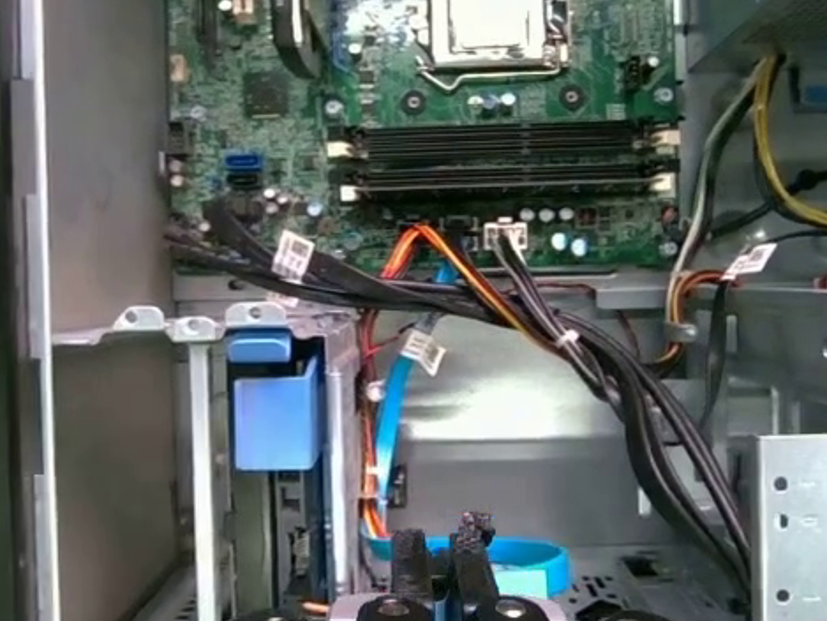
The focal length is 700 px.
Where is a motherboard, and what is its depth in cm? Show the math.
Pixel: (418, 39)
Edges: (170, 62), (674, 62)
Size in the image = 674 - 170 = 504 px
Real size ≈ 24.1 cm
Distance from the camera = focal length × real size / size in the image = 700 × 24.1 / 504 = 33.5 cm
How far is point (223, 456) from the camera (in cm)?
20.5
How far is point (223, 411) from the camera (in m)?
0.205
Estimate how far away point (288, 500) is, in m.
0.203
